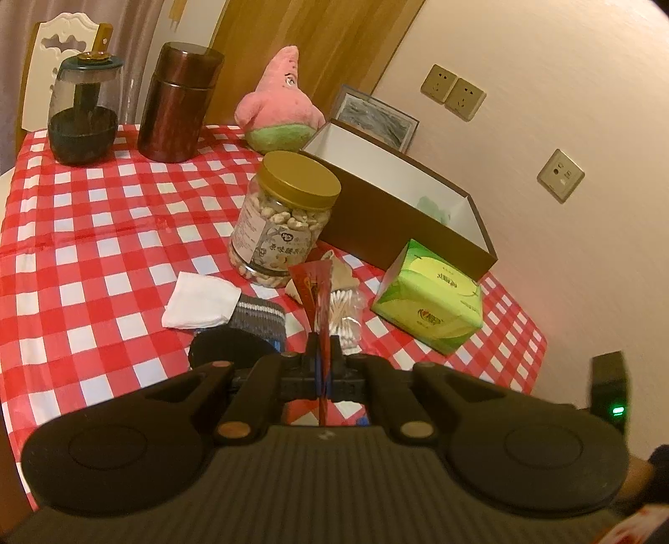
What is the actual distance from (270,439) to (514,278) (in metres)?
0.732

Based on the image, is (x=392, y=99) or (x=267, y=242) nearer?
(x=267, y=242)

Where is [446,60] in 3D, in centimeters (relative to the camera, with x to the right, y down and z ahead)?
(31.2, -52.9, 64.0)

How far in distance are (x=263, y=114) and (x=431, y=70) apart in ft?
1.562

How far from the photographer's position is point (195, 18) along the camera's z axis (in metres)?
0.535

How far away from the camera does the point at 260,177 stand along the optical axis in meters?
0.311

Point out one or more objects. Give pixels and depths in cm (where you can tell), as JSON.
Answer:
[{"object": "plush", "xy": [278, 105], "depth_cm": 53.8}, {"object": "brown box", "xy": [402, 205], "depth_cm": 41.5}, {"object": "jar", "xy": [284, 218], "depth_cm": 31.7}, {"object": "thin red packet", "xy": [314, 289]}, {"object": "green tissue pack", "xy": [431, 299], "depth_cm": 36.6}]

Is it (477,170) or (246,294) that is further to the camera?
(477,170)

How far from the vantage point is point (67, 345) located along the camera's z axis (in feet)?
0.669

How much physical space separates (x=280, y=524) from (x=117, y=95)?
541 mm

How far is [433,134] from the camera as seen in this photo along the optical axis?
28.49 inches

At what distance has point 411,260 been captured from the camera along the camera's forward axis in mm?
390

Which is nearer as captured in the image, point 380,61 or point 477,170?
point 477,170

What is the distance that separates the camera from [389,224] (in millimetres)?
438

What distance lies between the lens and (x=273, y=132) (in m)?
0.557

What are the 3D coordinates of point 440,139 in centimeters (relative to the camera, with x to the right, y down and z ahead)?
(29.0, -32.0, 71.3)

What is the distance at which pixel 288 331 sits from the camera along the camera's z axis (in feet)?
1.125

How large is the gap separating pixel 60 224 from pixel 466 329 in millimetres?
532
